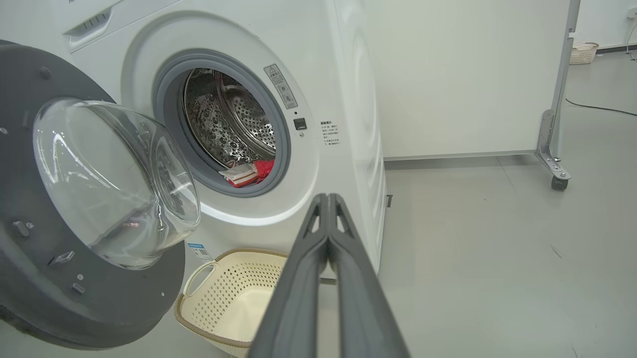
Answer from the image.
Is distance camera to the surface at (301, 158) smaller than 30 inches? yes
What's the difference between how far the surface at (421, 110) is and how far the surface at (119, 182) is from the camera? approximately 23.6 inches
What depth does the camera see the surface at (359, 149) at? approximately 18.3 inches
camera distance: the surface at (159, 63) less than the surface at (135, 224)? no
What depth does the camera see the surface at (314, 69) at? approximately 14.6 inches
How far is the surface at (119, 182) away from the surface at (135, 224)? approximately 2.4 inches
